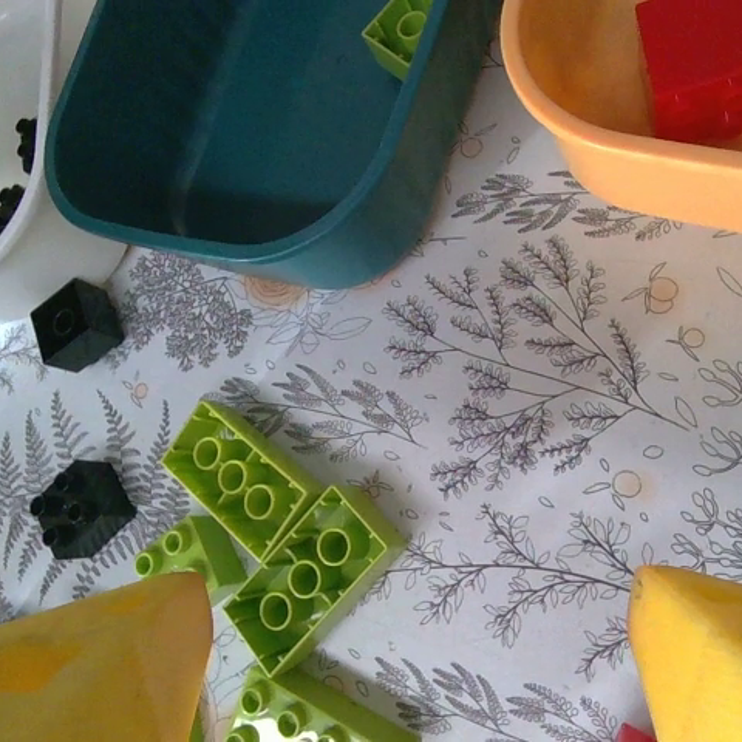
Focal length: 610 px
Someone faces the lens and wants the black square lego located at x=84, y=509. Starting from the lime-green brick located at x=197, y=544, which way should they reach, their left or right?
right
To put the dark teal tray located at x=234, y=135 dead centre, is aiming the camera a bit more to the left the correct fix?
yes
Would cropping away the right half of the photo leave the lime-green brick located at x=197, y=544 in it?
yes
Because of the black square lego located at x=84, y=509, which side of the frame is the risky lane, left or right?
left
